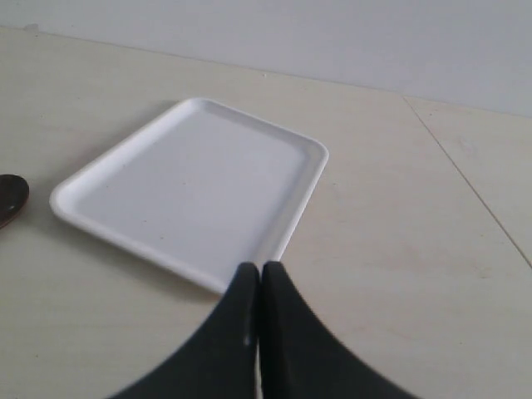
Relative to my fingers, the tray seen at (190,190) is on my left.
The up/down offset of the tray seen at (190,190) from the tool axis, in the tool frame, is 2.8 in down.
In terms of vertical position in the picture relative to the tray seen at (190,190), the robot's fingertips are further down.
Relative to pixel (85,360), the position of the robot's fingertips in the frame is higher.
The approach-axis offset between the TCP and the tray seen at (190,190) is 10.4 in.
